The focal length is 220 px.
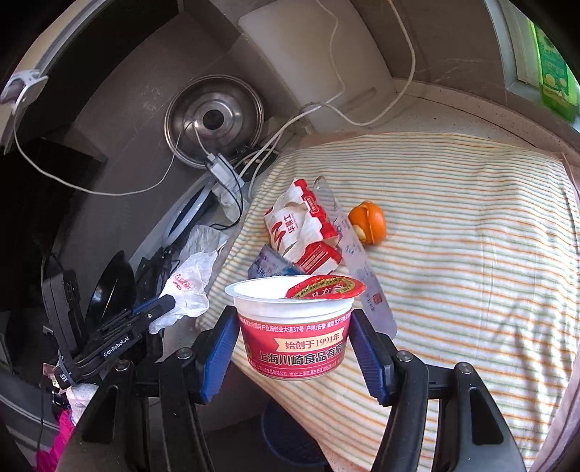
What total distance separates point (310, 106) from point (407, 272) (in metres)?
0.383

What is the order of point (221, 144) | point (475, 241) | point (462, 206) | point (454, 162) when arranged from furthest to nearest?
point (221, 144) → point (454, 162) → point (462, 206) → point (475, 241)

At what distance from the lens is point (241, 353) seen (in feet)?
0.944

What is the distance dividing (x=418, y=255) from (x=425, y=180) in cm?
12.3

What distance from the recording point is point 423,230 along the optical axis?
9.33 inches

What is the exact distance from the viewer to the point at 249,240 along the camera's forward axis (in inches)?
15.62

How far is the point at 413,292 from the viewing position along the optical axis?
8.20 inches

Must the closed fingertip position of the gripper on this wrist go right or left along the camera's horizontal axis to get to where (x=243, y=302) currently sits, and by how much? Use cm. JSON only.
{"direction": "left", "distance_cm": 2.2}

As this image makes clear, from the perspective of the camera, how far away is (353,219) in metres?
0.249

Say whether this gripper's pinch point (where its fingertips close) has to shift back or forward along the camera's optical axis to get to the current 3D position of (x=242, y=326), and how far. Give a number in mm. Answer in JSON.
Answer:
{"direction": "back", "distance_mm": 26}

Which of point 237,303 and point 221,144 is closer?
point 237,303

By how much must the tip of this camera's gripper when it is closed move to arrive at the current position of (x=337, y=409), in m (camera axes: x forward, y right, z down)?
(0.050, 0.044, 0.121)

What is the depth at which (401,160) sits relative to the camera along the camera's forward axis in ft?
1.014

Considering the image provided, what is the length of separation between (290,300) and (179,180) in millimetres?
726

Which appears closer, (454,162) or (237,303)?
(237,303)

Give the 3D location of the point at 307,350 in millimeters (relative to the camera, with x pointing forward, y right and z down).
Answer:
(91, 7, 43)

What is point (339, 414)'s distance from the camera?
0.571ft

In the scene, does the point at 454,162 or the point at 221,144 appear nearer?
the point at 454,162

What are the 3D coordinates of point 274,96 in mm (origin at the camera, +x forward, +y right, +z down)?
(482, -44, -405)

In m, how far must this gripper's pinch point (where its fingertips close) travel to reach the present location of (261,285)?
0.027

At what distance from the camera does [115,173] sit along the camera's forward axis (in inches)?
20.79

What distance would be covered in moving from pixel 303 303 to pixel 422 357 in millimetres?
162

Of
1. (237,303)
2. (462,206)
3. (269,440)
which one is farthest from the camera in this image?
(269,440)

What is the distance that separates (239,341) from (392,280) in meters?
0.223

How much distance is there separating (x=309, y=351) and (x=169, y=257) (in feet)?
1.735

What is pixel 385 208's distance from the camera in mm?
284

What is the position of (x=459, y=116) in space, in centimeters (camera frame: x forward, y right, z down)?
(30.5, 35.3, -28.4)
